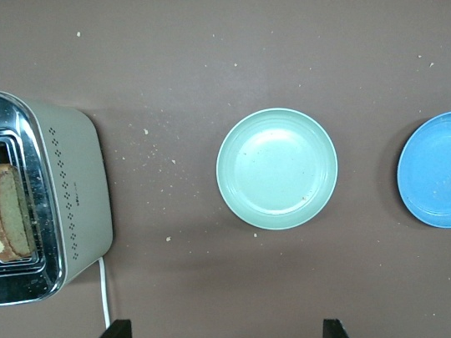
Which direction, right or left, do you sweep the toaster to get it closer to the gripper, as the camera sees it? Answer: Right
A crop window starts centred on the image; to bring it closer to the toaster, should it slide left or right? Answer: Left
